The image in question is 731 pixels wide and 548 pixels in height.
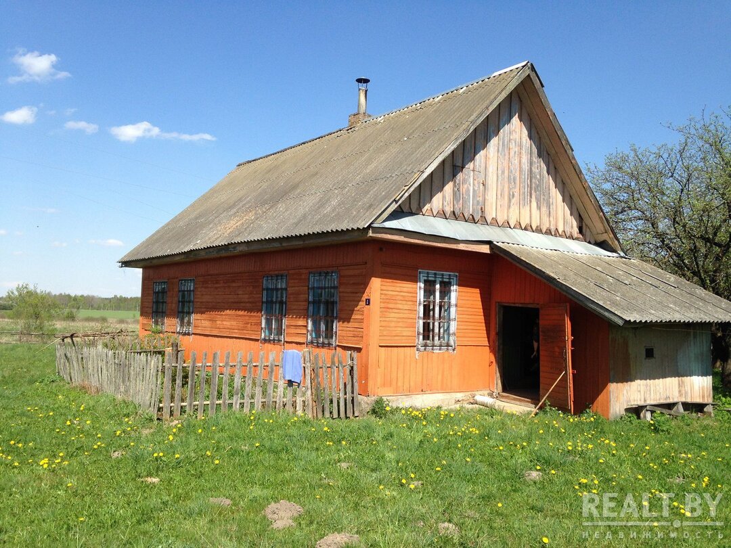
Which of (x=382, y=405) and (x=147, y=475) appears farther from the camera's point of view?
(x=382, y=405)

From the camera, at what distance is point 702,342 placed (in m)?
12.0

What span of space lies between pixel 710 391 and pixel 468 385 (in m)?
4.81

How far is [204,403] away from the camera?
942cm

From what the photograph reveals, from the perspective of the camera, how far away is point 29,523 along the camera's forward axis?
5180 millimetres

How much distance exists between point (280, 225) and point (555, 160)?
655cm

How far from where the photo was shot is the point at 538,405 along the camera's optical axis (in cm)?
1023

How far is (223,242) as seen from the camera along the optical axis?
14133 millimetres

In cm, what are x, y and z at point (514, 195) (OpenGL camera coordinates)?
(326, 173, -1300)

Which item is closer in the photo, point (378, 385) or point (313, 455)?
point (313, 455)

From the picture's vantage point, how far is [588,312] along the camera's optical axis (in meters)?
10.6

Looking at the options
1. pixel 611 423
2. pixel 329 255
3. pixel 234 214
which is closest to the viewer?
pixel 611 423

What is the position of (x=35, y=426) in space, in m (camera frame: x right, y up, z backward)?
(-4.83, -2.23, -8.68)

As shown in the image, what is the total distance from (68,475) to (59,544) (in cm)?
182

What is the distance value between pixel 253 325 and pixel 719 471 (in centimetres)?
985

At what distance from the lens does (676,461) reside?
24.7 feet

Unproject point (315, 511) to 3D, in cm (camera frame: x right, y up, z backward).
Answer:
(-46, -218, -543)

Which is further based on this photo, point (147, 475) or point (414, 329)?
point (414, 329)

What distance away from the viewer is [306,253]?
12.4m

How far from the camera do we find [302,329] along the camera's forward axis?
1241 cm

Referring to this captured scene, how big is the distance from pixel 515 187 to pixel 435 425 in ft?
20.4

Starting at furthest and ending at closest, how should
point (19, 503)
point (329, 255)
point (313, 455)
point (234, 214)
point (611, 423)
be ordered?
1. point (234, 214)
2. point (329, 255)
3. point (611, 423)
4. point (313, 455)
5. point (19, 503)

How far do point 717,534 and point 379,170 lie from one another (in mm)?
9015
